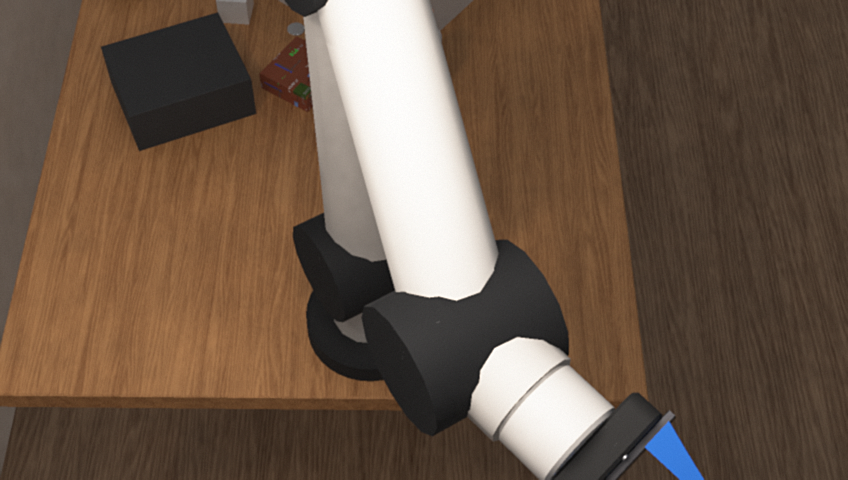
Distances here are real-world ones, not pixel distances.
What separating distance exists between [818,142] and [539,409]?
6.069 feet

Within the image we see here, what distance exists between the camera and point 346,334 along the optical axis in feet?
4.10

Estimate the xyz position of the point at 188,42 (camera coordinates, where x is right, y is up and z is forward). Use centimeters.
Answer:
(-29.2, 24.5, 145.2)

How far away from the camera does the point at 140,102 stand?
4.576 feet

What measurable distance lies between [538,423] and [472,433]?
4.192 ft

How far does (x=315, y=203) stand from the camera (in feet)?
4.58

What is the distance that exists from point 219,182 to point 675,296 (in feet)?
3.67

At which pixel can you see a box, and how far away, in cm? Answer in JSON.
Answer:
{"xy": [179, 80], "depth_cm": 141.6}

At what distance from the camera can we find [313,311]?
1.27 m

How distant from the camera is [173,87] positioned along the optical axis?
140.9 centimetres

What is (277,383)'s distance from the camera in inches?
49.54

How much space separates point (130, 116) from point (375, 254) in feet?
1.42

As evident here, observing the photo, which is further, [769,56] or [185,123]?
[769,56]

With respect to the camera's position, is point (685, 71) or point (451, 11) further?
point (685, 71)

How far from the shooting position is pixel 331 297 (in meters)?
1.15

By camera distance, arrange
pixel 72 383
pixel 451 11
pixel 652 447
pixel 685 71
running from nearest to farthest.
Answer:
pixel 652 447 → pixel 72 383 → pixel 451 11 → pixel 685 71

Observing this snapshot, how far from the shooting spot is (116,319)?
51.16 inches

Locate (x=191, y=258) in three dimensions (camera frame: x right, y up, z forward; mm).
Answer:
(-268, -21, 1348)
